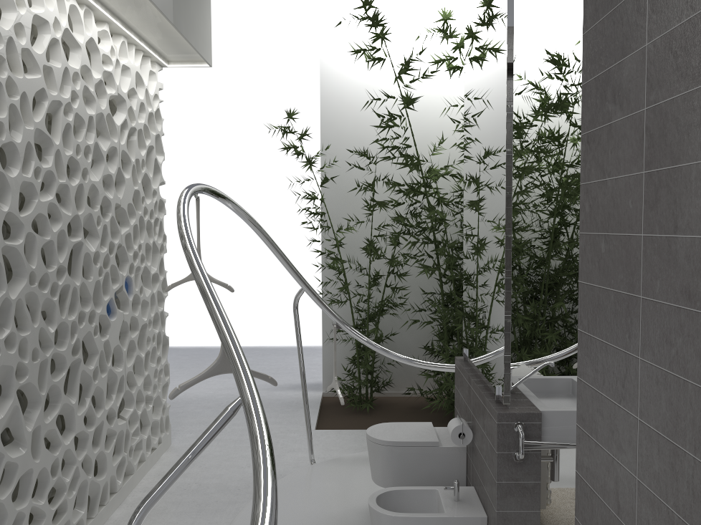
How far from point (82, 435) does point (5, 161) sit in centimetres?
162

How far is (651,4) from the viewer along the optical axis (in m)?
1.32

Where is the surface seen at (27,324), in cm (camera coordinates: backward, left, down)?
(-303, 154, 30)

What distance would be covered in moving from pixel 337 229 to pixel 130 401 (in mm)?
3102

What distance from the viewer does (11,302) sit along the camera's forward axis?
2.88 m

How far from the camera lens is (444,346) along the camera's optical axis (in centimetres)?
639

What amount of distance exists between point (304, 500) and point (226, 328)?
6.46ft

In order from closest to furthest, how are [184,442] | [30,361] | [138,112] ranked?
[30,361]
[138,112]
[184,442]

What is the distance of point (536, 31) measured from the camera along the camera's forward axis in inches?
265

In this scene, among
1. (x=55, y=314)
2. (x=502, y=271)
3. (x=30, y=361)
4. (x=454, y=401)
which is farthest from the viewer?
(x=454, y=401)

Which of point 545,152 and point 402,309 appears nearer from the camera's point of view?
point 545,152

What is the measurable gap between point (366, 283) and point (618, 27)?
5495 millimetres

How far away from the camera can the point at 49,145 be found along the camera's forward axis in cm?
328

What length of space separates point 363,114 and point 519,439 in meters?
4.72

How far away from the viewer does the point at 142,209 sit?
465 centimetres

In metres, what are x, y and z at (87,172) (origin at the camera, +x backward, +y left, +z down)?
(-3.71, 1.54, -0.52)

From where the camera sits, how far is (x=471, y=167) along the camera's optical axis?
3.60m

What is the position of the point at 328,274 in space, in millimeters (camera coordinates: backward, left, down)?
(-6897, 237, 133)

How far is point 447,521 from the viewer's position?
2997 millimetres

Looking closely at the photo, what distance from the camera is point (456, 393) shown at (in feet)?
12.9

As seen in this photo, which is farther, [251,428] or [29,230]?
[29,230]

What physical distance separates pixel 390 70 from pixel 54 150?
425 cm

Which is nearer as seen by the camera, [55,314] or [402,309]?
[55,314]
